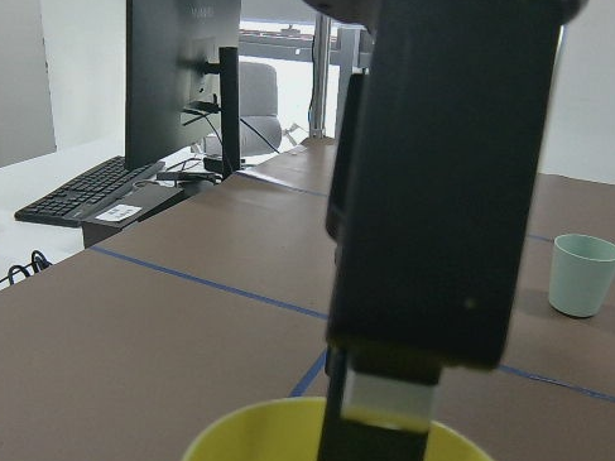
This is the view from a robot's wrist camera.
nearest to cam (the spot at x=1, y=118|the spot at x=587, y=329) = spot at x=587, y=329
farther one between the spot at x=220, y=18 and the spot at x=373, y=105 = spot at x=220, y=18
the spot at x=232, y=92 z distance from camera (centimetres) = 115.6
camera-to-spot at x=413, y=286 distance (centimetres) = 12.5
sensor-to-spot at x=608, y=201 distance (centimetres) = 115.0
